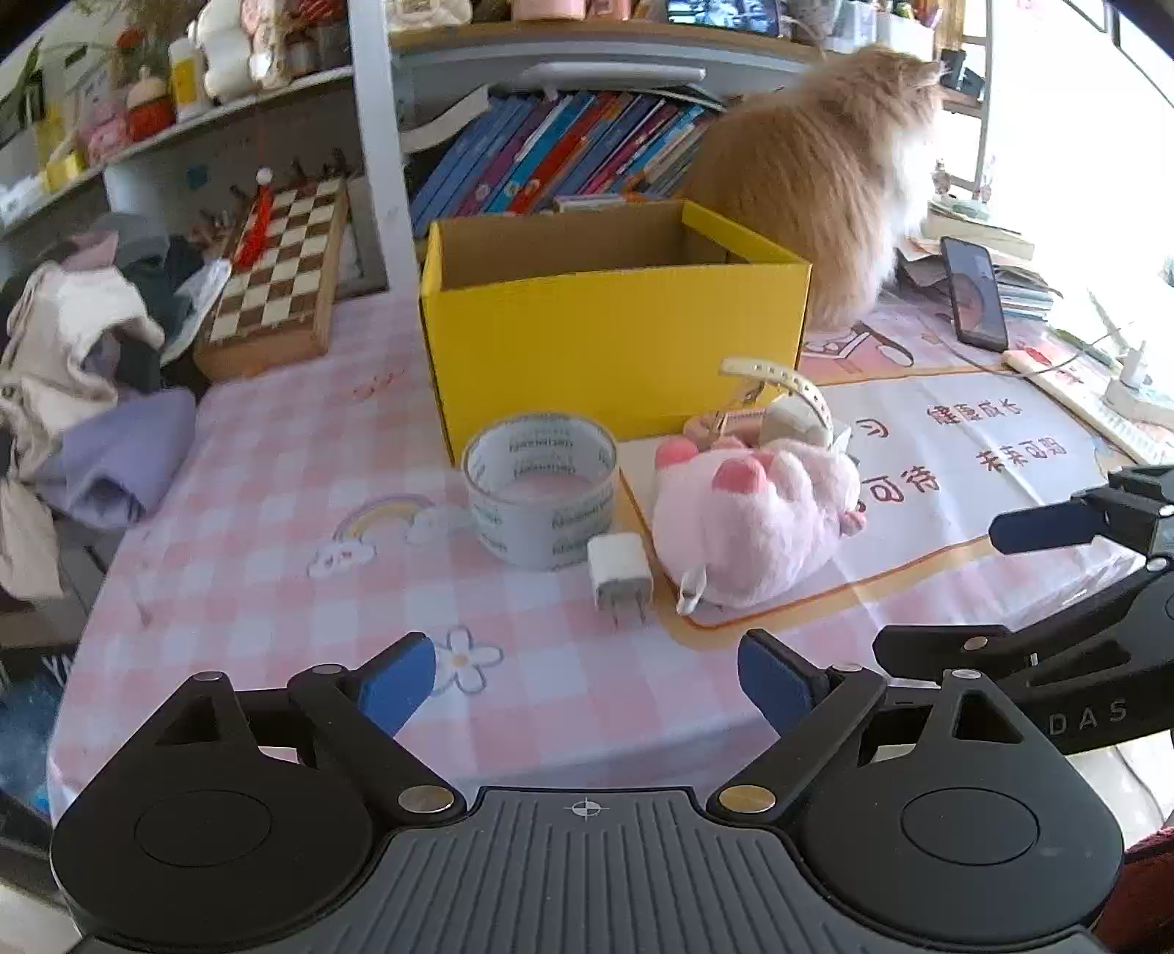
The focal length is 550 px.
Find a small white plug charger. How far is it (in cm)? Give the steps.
Pixel: (621, 573)
Edges: (591, 582), (651, 574)
Apparent size = √((651 - 591)² + (582 - 574)²) = 61 px
True size ≈ 2.8 cm
Depth = focal length × true size / apparent size = 550 × 2.8 / 61 = 25.2 cm
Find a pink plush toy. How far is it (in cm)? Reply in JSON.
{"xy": [749, 514], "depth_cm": 21.9}
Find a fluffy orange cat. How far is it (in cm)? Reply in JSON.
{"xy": [822, 169], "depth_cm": 43.2}
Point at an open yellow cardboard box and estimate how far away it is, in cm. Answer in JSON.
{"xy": [610, 331], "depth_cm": 30.8}
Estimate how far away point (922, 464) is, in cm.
34.1
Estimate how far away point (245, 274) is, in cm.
48.3
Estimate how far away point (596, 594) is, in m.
0.250
